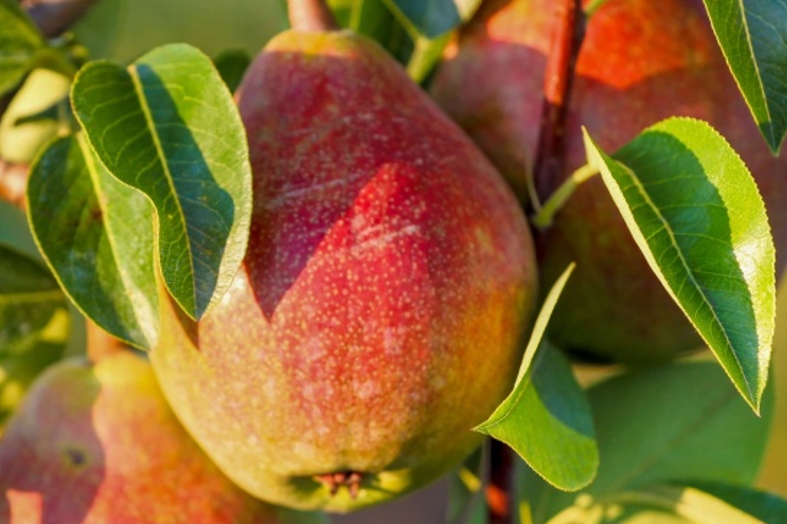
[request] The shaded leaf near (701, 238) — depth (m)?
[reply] I'd estimate 0.398 metres.
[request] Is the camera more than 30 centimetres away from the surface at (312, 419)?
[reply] Yep
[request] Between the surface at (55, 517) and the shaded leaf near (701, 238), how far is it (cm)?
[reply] Somewhere around 14.2 centimetres.
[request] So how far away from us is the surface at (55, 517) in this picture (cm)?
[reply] I'd estimate 46.3 centimetres.
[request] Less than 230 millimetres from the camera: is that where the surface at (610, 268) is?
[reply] Nope
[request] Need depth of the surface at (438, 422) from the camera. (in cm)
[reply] About 42.8 centimetres.
